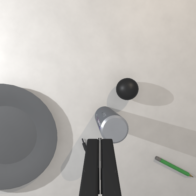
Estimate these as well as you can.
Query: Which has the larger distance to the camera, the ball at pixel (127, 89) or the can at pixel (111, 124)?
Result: the ball
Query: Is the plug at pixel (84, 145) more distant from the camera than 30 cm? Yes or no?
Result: yes
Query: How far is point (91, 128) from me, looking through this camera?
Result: 38.6 cm
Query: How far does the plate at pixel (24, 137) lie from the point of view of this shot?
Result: 36.4 cm
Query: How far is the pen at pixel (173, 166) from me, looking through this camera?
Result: 40.7 cm
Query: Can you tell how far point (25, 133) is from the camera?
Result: 36.4 cm
